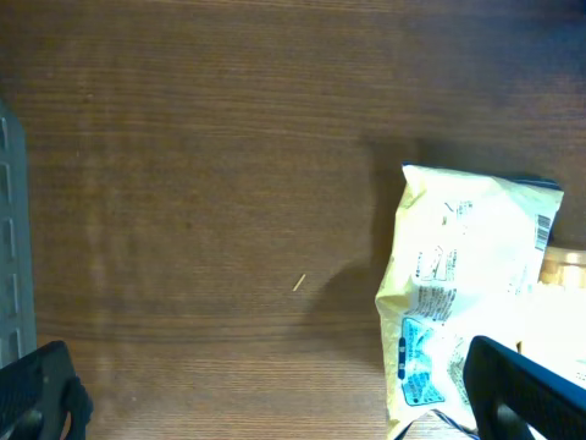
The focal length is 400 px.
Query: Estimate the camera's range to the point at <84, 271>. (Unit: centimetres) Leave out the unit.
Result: 30.5
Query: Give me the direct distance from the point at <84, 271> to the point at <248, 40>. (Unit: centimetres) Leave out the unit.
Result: 22.6
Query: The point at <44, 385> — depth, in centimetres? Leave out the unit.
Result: 8.0
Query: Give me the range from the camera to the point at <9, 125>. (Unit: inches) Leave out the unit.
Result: 11.2
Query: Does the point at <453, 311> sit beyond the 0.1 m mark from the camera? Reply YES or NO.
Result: YES
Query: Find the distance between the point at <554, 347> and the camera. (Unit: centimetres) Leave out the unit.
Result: 30.9
